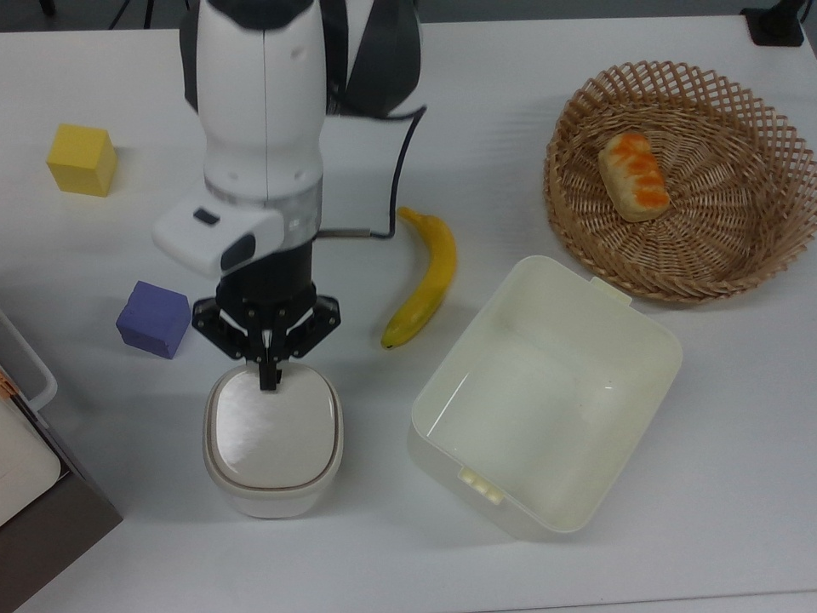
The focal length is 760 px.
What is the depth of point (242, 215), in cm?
52.5
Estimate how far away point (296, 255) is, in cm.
57.4
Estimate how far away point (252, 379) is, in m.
0.692
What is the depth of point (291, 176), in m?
0.518
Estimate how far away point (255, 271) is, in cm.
57.2
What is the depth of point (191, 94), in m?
0.547
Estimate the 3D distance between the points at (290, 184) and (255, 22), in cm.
11.1
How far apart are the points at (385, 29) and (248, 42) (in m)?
0.135
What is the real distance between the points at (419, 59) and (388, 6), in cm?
4.5
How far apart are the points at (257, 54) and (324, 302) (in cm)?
24.4
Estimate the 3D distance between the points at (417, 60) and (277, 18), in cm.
15.2
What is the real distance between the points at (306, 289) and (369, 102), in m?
0.155
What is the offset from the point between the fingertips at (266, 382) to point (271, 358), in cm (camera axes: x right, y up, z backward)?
0.7, 2.5, 3.8
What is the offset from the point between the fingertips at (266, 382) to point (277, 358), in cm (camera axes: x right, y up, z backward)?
1.2, 2.6, 3.8
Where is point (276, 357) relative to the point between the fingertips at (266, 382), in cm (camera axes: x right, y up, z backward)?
1.1, 2.6, 3.9
